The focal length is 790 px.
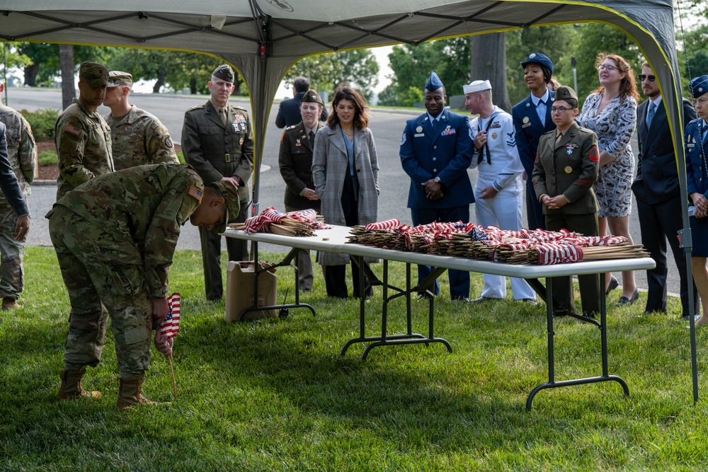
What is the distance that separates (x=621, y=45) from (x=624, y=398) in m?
32.1

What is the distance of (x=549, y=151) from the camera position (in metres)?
6.79

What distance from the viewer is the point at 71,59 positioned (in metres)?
19.6

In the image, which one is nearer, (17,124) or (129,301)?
(129,301)

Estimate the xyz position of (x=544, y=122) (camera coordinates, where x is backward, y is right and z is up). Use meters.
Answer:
(-7.24, 1.73, 1.03)

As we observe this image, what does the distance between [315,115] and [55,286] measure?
3.34 meters

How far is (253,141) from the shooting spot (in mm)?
8141

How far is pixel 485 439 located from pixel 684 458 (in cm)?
94

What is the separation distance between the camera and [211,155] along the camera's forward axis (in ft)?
25.6

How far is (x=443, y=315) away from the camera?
7.01 meters

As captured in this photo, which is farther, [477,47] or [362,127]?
[477,47]

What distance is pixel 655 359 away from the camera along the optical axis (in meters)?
5.41

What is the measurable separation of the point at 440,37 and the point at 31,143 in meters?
3.97

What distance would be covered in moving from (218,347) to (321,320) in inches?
45.3

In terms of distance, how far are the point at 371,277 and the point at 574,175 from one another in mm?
2020

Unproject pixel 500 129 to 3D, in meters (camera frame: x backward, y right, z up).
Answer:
(-7.47, 1.37, 1.00)

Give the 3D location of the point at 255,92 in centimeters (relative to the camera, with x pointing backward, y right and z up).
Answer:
(-813, -100, 147)

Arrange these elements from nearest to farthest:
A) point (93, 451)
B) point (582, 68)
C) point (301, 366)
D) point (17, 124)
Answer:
point (93, 451) < point (301, 366) < point (17, 124) < point (582, 68)

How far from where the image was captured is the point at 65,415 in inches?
177

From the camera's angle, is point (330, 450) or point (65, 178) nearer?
point (330, 450)

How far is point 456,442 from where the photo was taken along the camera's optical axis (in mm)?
4023

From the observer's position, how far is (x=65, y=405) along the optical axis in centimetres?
468

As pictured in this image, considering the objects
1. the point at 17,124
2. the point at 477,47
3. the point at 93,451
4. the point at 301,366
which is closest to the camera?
the point at 93,451
